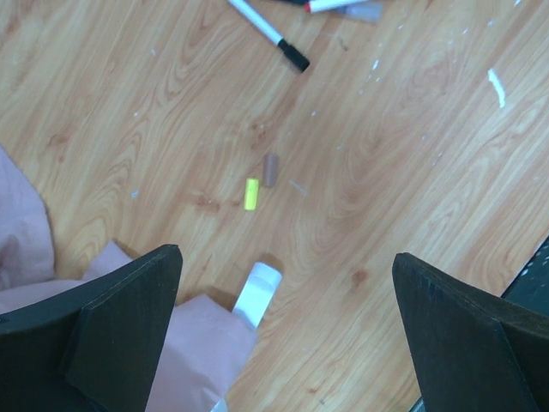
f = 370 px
From this vantage point, how far off is the surface at [207, 338] in centimetres?
Answer: Close to 34.4 cm.
Next: the surface at [328, 146] or the surface at [106, 305], which is closer to the camera?
Answer: The nearer one is the surface at [106, 305].
what is distance of the surface at [410, 232] to the camera
(in centimetres)
Answer: Somewhere near 34.1 cm.
What's the distance from my viewpoint to the surface at [58, 193] in centimetres?
Answer: 41.4 cm.
